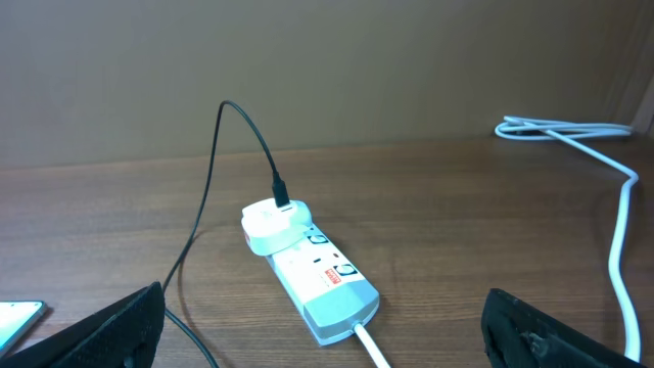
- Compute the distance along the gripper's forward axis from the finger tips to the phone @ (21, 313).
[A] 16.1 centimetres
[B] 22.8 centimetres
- [A] 16.1 centimetres
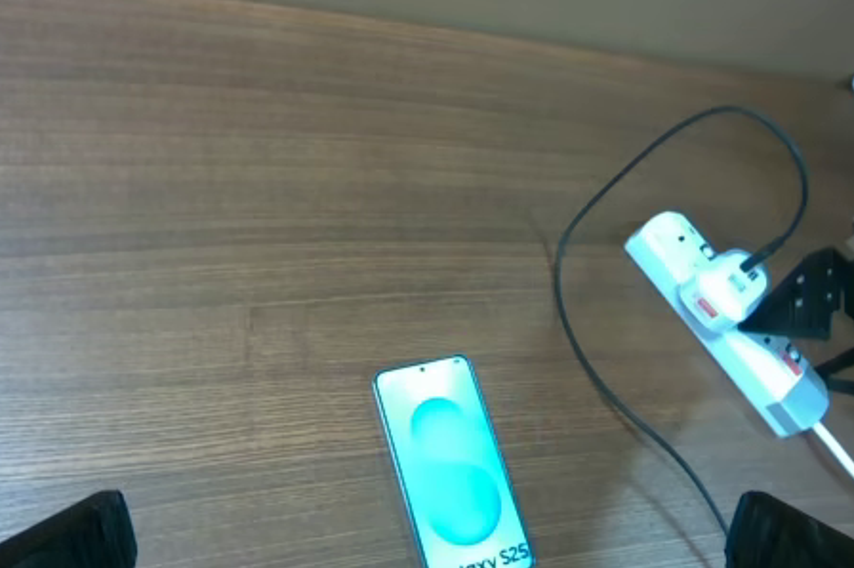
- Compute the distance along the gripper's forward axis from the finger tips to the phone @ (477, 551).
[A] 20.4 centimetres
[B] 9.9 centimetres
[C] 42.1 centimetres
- [A] 20.4 centimetres
